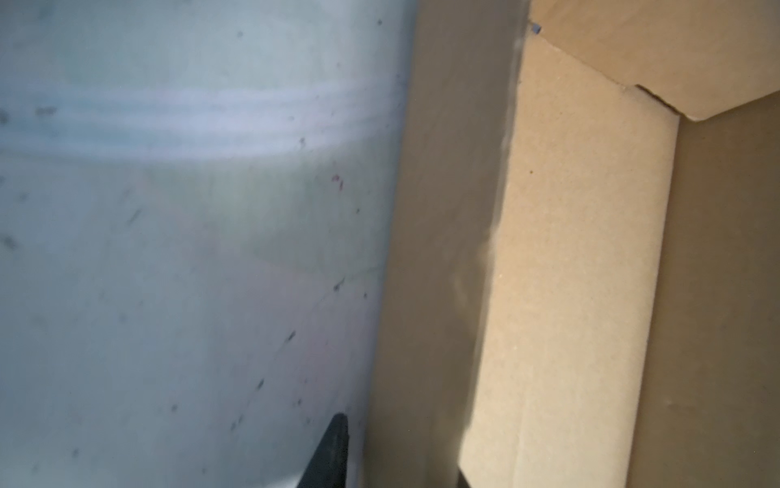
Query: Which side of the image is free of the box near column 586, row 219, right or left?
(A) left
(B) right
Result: A
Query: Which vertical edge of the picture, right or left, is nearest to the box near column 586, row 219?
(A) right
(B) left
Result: A
